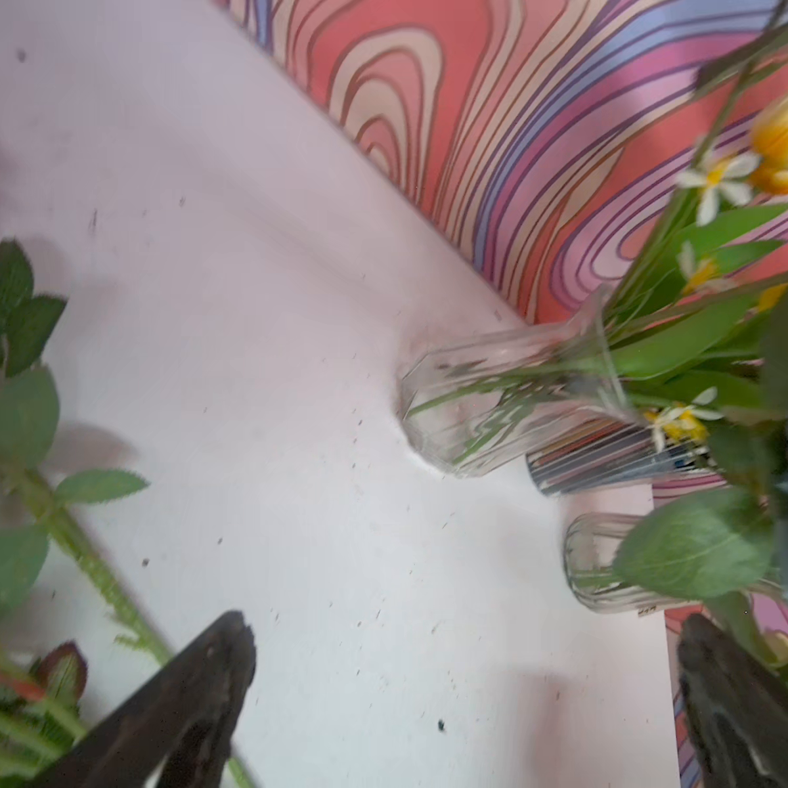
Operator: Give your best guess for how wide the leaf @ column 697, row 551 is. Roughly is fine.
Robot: Around 4 cm, I'd say.
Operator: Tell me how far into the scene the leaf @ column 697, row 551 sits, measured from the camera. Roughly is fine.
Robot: It's about 15 cm away.
